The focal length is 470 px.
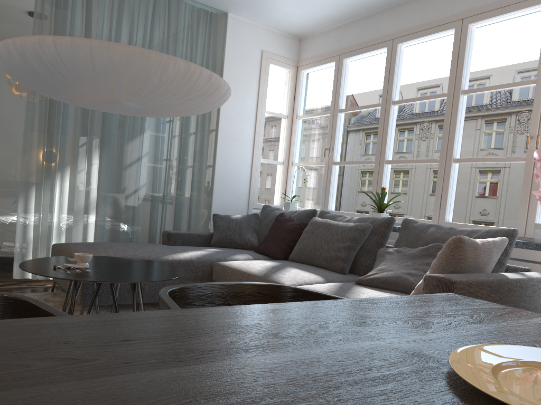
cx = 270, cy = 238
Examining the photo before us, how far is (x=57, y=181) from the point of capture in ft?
13.2

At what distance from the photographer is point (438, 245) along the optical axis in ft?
9.54

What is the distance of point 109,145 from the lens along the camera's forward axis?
4.23 meters

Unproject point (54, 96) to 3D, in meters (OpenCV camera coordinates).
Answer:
(-1.40, -0.92, 3.02)

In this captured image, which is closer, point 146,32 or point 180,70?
point 180,70

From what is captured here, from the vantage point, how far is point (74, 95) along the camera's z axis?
2884 millimetres

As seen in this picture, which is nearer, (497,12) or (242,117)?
(497,12)

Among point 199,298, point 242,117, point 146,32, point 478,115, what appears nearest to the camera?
point 199,298

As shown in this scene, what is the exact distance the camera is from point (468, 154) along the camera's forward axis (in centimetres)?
5844

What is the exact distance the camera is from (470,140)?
5823 centimetres

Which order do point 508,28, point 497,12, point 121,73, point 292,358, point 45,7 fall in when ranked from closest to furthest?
point 292,358 → point 121,73 → point 497,12 → point 45,7 → point 508,28

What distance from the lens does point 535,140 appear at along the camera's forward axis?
3.18 metres

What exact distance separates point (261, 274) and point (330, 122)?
230 centimetres

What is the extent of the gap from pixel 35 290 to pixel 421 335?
3.75 m

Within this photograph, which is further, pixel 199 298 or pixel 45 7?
pixel 45 7

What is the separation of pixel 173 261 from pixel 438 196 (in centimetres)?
217

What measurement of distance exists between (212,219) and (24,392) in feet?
13.7

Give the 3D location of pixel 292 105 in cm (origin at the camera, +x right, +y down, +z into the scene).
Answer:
(25, -151, 534)

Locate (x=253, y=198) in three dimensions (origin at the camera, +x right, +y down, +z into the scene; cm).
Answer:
(-18, -44, 519)

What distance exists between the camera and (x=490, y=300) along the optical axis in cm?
214

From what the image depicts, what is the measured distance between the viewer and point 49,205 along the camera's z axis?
157 inches

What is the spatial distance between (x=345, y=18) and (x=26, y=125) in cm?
312

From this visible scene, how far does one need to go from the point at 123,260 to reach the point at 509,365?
96.6 inches
